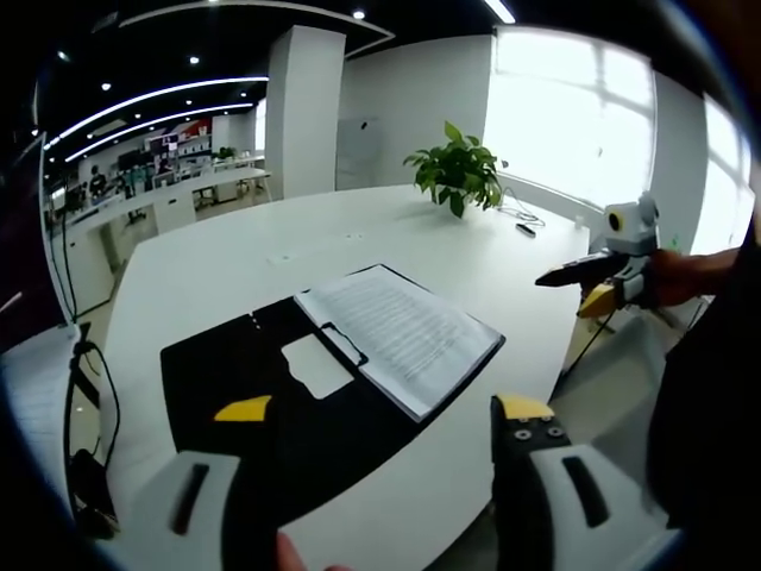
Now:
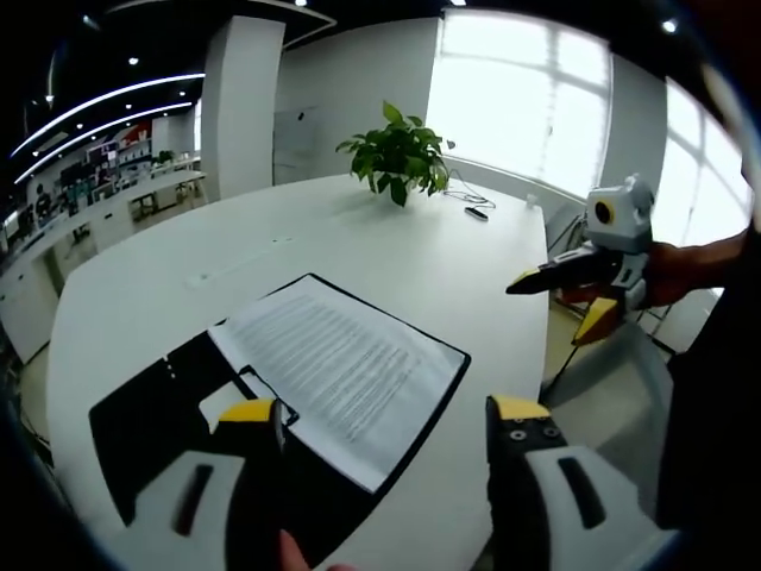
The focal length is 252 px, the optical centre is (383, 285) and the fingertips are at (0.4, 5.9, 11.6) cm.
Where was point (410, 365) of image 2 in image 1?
[458, 334]
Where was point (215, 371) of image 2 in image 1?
[298, 326]
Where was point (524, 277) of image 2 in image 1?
[550, 272]
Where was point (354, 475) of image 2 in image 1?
[407, 403]
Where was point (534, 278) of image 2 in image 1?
[558, 274]
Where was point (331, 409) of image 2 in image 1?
[394, 356]
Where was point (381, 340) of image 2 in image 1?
[435, 315]
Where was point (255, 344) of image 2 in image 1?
[335, 308]
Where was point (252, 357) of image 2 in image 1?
[333, 317]
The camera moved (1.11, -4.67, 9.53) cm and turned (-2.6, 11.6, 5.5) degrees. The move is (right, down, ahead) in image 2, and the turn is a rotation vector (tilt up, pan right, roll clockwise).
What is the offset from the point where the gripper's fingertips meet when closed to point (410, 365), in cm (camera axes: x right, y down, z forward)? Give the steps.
Match in image 1: (458, 334)
Lens distortion: small
Corrected for the turn = (458, 334) rotated by (2.6, -11.6, -5.5) degrees = (408, 316)
Disparity in y = 316 - 365 = -49 px
Pixels from centre = 316 - 285 = 31 px
Depth = (focal length * move down - pixels from centre * move ahead) / disparity = (252 * (-4.67) - 31 * 9.53) / (-49) = (-1176.84 - 295.43) / (-49) = -1472.27 / (-49) = 30.0 cm
Right of the camera ~ 3.4 cm
Down from the camera ~ 9.8 cm
Offset = (right, down, depth) - fingertips = (3.4, 9.8, 30.0) - (0.4, 5.9, 11.6) = (3.0, 3.9, 18.4) cm
Is that point where the fingertips would close? no
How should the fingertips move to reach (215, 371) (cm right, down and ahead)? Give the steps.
Match in image 1: (298, 326)
Lens distortion: too large to triangulate
Depth by eye ~ 25.3 cm
Right of the camera ~ -21.2 cm
Down from the camera ~ 10.9 cm
Offset = (right, down, depth) - fingertips = (-21.2, 10.9, 25.3) - (0.4, 5.9, 11.6) = (-21.6, 5.0, 13.7) cm
Is that point where the fingertips would close? no
